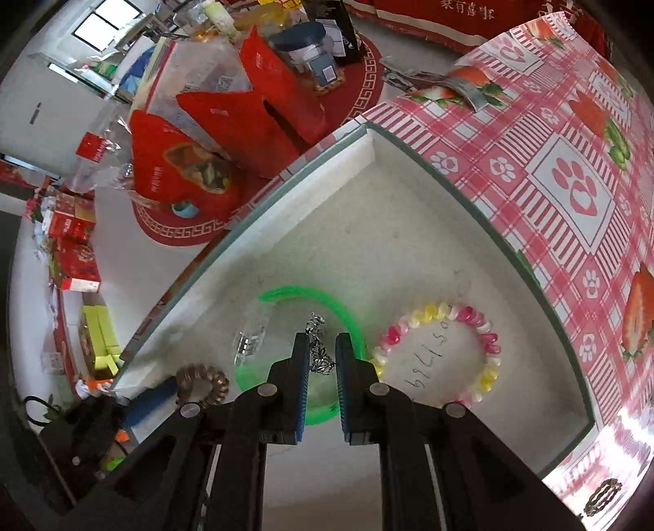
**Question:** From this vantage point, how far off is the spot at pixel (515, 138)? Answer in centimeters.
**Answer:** 11.5

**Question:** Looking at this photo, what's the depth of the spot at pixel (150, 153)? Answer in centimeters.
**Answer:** 25.7

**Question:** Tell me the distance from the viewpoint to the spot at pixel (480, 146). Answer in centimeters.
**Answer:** 12.4

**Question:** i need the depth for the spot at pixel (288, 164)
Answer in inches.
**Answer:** 13.7

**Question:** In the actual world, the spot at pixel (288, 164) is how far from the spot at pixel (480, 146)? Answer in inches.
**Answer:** 11.2

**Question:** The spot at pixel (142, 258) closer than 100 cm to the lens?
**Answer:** Yep

